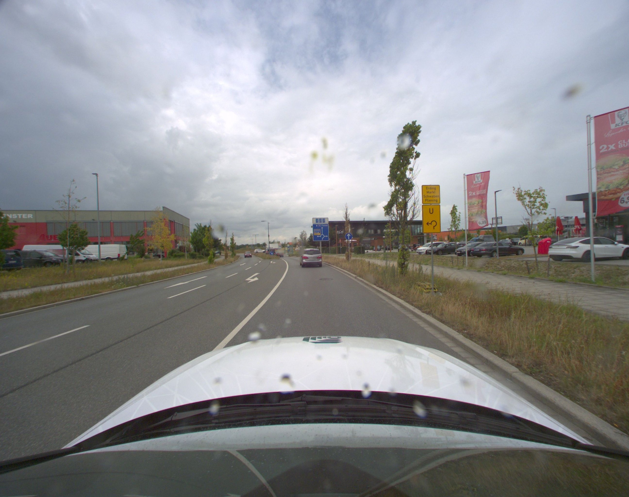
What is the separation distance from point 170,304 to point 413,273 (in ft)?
27.9

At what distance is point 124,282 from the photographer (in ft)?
39.0

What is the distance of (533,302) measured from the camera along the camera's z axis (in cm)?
504

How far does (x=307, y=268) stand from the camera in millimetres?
18834

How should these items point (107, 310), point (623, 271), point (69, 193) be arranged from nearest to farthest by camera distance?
point (107, 310) → point (623, 271) → point (69, 193)

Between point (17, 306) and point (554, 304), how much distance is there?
1465 cm

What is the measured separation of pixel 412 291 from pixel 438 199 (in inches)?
118

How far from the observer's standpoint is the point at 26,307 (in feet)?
24.8

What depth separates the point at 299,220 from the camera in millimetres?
35927

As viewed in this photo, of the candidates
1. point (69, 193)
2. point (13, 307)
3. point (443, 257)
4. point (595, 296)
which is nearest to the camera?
point (595, 296)

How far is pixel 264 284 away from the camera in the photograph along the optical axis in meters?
10.5

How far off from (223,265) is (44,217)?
54.9 m

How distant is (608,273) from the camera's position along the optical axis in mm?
12256

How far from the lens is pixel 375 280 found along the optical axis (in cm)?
934

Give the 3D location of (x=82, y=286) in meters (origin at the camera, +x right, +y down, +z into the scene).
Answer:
(-11.93, 1.97, 11.88)

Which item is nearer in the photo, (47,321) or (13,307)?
(47,321)

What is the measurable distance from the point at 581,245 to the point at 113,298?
2561 centimetres

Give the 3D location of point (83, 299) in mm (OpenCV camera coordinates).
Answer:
(-9034, 1976, 9024)

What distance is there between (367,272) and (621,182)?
10.4m

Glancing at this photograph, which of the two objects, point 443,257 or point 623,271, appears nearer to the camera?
point 623,271

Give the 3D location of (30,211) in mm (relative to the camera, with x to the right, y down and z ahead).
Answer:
(-62165, -7620, 50762)

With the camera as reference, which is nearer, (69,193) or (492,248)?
(69,193)

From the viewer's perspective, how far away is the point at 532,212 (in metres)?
13.3
